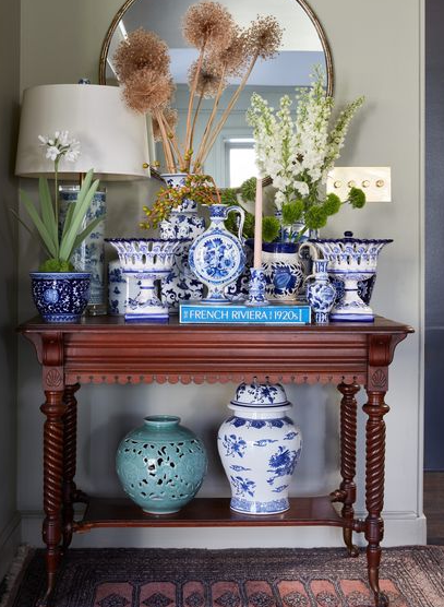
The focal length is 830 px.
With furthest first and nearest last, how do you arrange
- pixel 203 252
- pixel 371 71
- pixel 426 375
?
pixel 426 375 > pixel 371 71 > pixel 203 252

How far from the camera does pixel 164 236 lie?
2.59 meters

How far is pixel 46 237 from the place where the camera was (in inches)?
93.6

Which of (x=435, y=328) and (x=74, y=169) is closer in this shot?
(x=74, y=169)

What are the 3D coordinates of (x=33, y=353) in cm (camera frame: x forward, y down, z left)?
(279, 17, 63)

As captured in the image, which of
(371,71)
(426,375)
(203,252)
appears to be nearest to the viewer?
(203,252)

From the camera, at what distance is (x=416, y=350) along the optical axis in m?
2.86

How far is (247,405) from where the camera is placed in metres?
2.54

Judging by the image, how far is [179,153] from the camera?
2718mm

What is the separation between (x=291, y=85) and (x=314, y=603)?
5.29 ft

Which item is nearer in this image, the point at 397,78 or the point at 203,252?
the point at 203,252

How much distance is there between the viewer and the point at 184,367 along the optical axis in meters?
2.26

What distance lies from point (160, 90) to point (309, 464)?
133 centimetres

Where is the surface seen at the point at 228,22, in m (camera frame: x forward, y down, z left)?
(2.66, -0.91, -0.02)

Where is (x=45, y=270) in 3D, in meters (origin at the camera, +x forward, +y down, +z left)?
(2.32, -0.09, 0.49)

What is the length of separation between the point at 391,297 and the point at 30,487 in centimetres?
138

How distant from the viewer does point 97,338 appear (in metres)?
2.25

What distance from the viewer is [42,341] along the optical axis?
224cm

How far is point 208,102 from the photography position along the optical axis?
2.73 meters

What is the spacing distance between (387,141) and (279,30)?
52 centimetres

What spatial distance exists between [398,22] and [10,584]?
218 cm

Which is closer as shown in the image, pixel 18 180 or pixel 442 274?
pixel 18 180

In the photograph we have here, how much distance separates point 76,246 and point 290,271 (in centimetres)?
63
